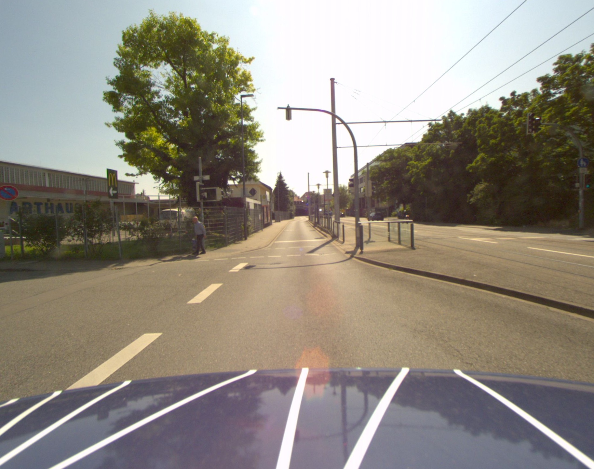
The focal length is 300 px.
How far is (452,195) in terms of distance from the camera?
106 feet

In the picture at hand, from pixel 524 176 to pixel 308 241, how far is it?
1657 centimetres

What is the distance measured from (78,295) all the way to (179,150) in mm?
15470

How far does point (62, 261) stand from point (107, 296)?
7142mm

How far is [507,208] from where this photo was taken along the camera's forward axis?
24.6m

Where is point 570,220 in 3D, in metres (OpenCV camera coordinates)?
(19.44, -0.98, 20.37)

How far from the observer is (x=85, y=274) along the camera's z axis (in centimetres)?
1044

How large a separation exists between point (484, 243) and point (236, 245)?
12.1 metres

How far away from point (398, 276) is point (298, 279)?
8.50 ft

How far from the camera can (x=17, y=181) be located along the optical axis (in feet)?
112

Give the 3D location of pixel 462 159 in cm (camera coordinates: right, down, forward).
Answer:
(1846, -837, 3202)

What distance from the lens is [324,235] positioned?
2159 cm

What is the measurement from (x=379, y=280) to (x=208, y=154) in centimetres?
1397

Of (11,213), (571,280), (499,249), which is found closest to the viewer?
(571,280)

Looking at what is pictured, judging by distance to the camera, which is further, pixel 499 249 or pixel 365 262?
pixel 499 249

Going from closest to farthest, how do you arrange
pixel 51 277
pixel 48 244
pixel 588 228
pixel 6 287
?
pixel 6 287 < pixel 51 277 < pixel 48 244 < pixel 588 228

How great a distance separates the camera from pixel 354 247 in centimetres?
1375

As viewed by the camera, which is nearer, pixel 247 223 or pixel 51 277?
pixel 51 277

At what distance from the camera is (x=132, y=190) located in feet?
187

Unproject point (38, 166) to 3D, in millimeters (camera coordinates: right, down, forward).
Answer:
(-30802, -8163, 36069)

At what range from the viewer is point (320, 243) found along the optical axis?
56.1 feet

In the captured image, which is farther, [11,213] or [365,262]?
[11,213]

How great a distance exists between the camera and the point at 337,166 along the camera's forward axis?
748 inches
